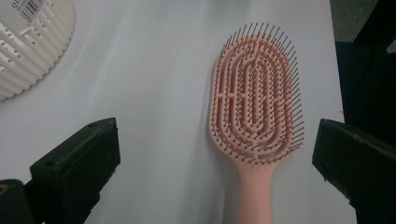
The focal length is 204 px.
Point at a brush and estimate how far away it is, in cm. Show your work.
Pixel: (255, 100)
Opposite edges: (208, 123), (302, 123)
Apparent span = 302 - 208 = 94 px
Real span ~ 8.2 cm
Distance = focal length * real span / apparent span = 204 * 8.2 / 94 = 17.8 cm
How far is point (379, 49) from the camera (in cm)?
31.9
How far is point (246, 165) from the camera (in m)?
0.14
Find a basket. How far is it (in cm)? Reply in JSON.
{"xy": [28, 47], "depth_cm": 16.6}
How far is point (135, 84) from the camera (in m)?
0.20
